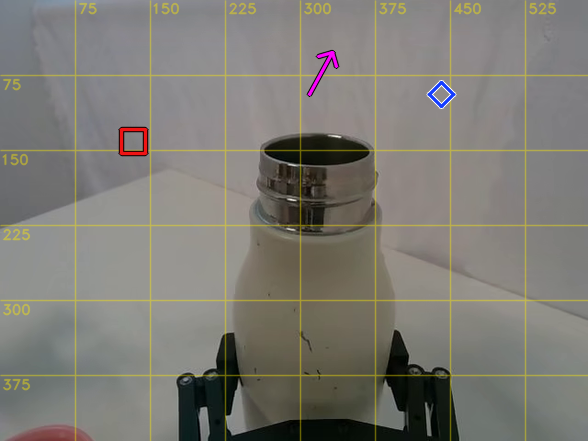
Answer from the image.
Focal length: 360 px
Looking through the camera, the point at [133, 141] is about 76.3 cm away.
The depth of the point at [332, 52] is 41.0 cm.
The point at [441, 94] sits 35.6 cm from the camera.
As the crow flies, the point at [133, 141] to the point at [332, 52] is 52.4 cm.
